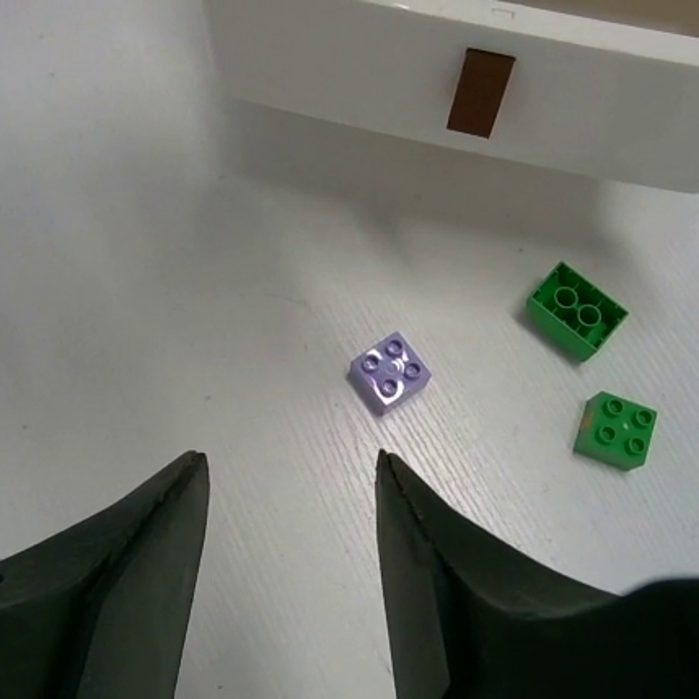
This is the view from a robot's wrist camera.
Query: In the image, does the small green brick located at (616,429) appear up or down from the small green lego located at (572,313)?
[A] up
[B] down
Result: B
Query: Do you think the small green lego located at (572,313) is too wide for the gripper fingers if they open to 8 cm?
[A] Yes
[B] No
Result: B
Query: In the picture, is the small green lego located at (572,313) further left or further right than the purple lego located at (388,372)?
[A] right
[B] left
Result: A
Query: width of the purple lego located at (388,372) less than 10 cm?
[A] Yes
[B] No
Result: A
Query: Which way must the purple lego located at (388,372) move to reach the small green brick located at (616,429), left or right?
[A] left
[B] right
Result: B
